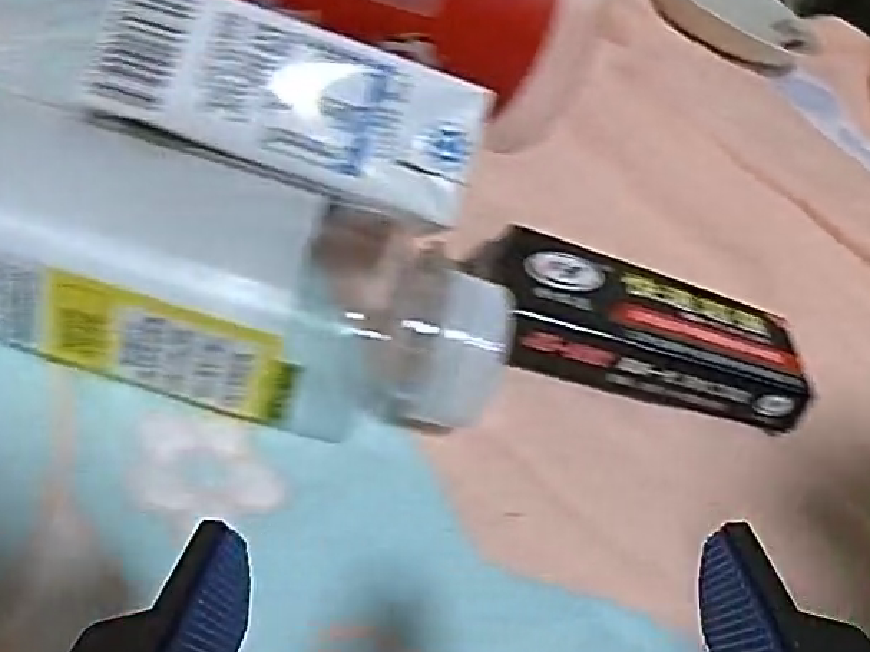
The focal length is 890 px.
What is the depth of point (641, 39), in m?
0.484
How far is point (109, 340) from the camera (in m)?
0.198
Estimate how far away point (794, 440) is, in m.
0.290
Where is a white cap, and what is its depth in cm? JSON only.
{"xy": [463, 354], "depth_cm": 21.4}
